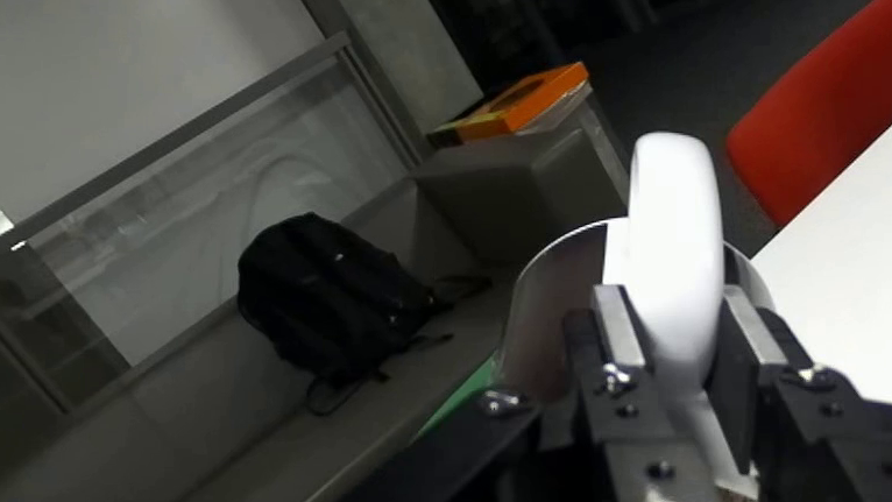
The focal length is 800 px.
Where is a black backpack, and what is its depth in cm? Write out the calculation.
Location: (338, 305)
Edge pixels: (279, 355), (374, 245)
Size in pixels = sqrt((374 - 279)^2 + (355 - 245)^2) = 145 px
Physical size ≈ 34.6 cm
Depth = focal length * physical size / size in pixels = 800 * 34.6 / 145 = 190.9 cm
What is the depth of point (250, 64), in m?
2.576
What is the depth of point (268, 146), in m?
2.582
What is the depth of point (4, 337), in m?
2.152
